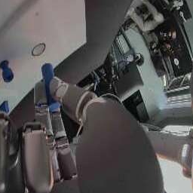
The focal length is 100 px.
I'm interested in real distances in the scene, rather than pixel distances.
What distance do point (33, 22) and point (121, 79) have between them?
61.60 inches

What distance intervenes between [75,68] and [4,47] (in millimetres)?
285

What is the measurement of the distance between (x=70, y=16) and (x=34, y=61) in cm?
7.9

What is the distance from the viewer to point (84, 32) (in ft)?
0.64

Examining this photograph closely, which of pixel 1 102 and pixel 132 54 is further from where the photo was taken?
pixel 132 54

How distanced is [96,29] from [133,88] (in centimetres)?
140.9

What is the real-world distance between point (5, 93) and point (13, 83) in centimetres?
2.5

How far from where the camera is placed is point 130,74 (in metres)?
1.52

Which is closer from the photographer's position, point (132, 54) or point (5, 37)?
point (5, 37)

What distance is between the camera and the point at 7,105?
0.15 meters

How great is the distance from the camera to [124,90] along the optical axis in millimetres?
1553

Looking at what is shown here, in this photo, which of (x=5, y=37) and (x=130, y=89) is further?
(x=130, y=89)

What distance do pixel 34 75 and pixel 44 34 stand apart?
3.64 inches

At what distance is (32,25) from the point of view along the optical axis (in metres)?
0.09

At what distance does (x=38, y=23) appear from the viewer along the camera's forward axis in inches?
3.73

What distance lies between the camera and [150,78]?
118.84 inches

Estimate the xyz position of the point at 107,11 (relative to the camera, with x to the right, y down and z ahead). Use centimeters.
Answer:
(2.5, -13.4, 18.0)

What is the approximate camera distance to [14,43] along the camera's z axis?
0.277 ft

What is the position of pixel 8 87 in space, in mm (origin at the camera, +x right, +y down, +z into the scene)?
(-151, -19, 134)

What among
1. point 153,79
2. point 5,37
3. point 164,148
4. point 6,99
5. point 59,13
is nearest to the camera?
point 5,37

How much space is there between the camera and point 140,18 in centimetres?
205.7

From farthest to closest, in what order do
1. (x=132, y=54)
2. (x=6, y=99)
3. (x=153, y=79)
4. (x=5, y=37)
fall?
1. (x=153, y=79)
2. (x=132, y=54)
3. (x=6, y=99)
4. (x=5, y=37)

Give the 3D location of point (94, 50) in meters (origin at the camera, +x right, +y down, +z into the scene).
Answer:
(-0.004, -0.123, 0.328)
